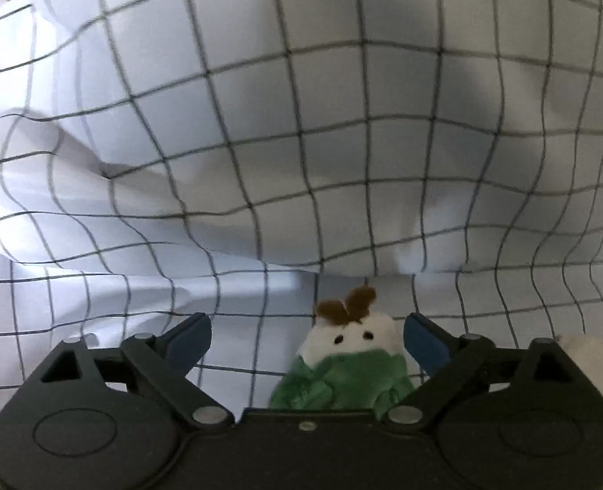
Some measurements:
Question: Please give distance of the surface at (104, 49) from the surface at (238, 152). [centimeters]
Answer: 9.1 cm

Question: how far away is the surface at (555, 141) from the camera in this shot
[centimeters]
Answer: 15.5 cm

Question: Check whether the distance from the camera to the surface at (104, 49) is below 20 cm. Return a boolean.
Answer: True

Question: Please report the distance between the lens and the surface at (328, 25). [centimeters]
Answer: 12.5 cm

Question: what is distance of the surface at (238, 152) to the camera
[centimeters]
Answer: 16.6 cm

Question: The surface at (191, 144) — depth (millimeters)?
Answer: 158 mm

